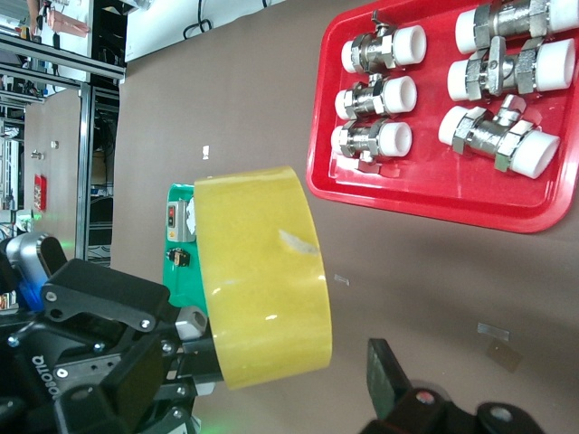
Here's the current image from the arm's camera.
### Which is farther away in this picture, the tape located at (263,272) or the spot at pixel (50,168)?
the spot at pixel (50,168)

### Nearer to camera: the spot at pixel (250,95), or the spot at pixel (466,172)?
the spot at pixel (466,172)

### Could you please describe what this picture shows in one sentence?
A robot gripper is near a large yellow roll and a green container on a brownish-grey work surface, with a red tray of metal fittings with white caps nearby.

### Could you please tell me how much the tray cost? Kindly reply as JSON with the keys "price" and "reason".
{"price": null, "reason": "The photo does not show what the tray cost, so I can't tell."}

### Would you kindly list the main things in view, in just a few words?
Yellow roll, green container, red tray, metal fittings, robot grippers, metal frame.

